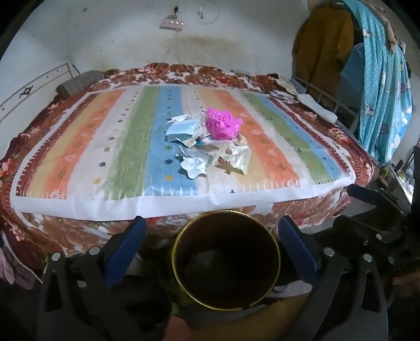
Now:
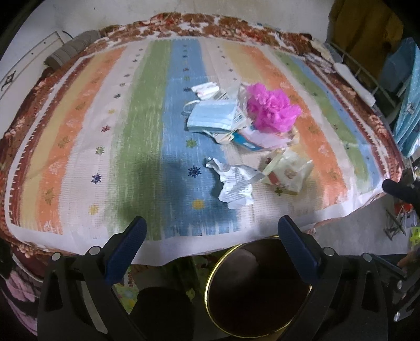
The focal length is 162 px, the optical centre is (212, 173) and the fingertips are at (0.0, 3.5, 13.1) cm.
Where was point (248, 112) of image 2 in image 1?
[207, 128]
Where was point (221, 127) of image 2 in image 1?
[186, 133]
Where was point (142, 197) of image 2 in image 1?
[133, 173]
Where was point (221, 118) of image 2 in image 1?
[186, 128]
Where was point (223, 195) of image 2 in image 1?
[185, 168]
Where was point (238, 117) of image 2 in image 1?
[197, 128]
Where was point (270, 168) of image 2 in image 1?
[218, 154]
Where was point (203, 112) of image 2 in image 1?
[175, 127]
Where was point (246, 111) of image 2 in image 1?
[205, 127]
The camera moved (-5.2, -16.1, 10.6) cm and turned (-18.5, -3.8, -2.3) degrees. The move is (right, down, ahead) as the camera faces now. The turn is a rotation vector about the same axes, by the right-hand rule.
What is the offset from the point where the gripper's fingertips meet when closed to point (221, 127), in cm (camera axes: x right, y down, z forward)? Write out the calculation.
In image 1: (186, 133)
Lens distortion: small
With the camera's turn undone = (186, 133) rotated by (18.5, 3.8, 2.3) degrees = (197, 70)
Parallax in y = 70 − 127 = -57 px
Pixels from centre = 70 − 173 = -103 px
Depth = (focal length × move down − pixels from centre × move ahead) ÷ parallax = (162 × (-16.1) − (-103) × 10.6) ÷ (-57) = (-2608.2 − (-1091.8)) ÷ (-57) = -1516.4 ÷ (-57) = 26.6 cm
Right of the camera ≈ 1.5 cm
Down from the camera ≈ -7.9 cm
Offset = (right, down, depth) − fingertips = (1.5, -7.9, 26.6) − (0.0, 3.5, 13.1) = (1.5, -11.4, 13.5) cm
If I closed now, would that point be between the fingertips? no
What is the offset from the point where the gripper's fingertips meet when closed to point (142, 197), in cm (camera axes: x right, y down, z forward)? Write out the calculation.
In image 1: (133, 173)
Lens distortion: small
With the camera's turn undone = (133, 173) rotated by (18.5, 3.8, 2.3) degrees = (143, 116)
Parallax in y = 116 − 197 = -81 px
Pixels from centre = 116 − 173 = -57 px
Depth = (focal length × move down − pixels from centre × move ahead) ÷ parallax = (162 × (-16.1) − (-57) × 10.6) ÷ (-81) = (-2608.2 − (-604.2)) ÷ (-81) = -2004 ÷ (-81) = 24.7 cm
Right of the camera ≈ -11.5 cm
Down from the camera ≈ 4.0 cm
Offset = (right, down, depth) − fingertips = (-11.5, 4.0, 24.7) − (0.0, 3.5, 13.1) = (-11.5, 0.5, 11.6) cm
If I closed now, would that point be between the fingertips? no
